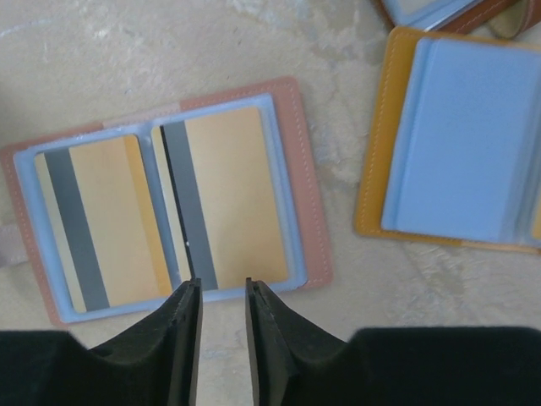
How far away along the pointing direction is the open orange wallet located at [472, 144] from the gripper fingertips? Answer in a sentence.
The remaining forward travel before the fingers are even with the open orange wallet located at [472, 144] is 7.0 centimetres.
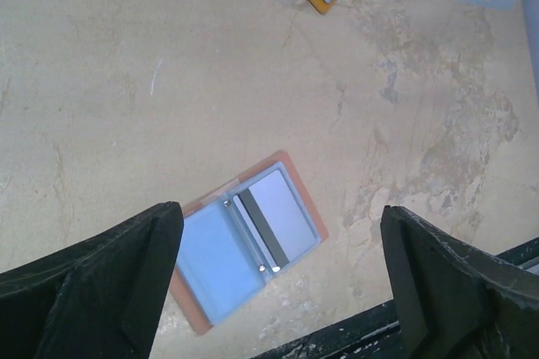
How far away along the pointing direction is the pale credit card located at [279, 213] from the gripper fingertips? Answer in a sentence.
The remaining forward travel before the fingers are even with the pale credit card located at [279, 213] is 12.3 centimetres.
